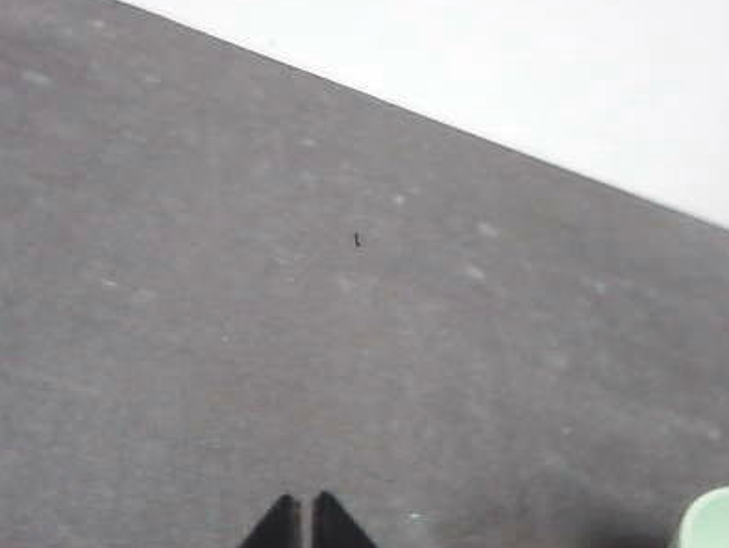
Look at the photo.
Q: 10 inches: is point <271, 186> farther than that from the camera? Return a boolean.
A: True
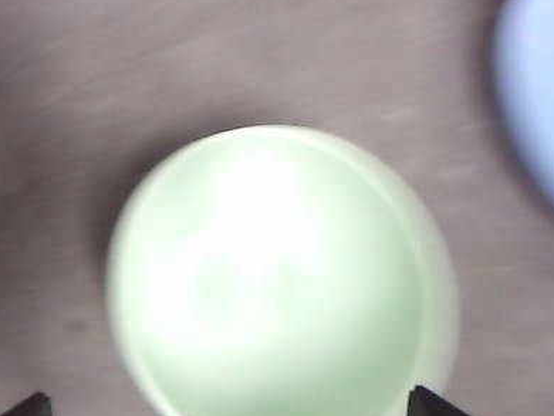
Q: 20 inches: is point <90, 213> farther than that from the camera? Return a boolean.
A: False
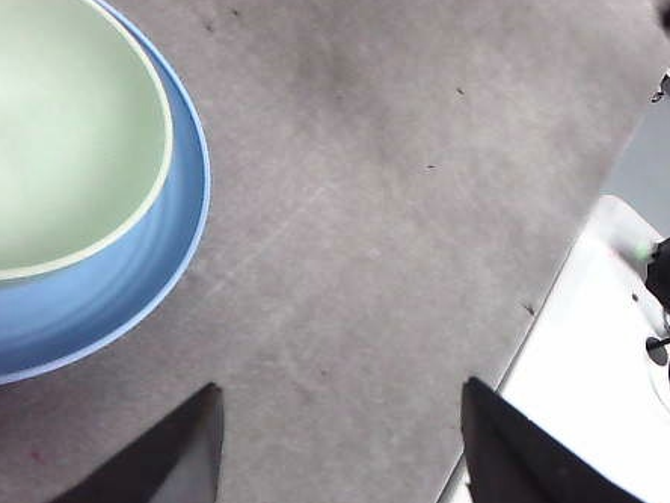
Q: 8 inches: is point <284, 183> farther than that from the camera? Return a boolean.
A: True
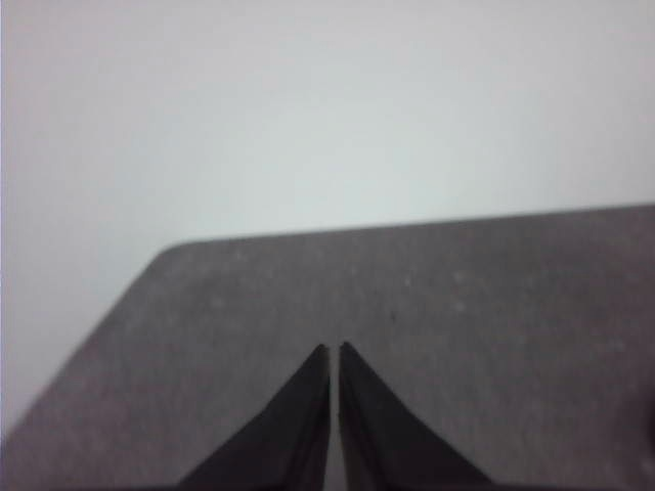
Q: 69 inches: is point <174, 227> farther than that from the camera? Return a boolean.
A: False
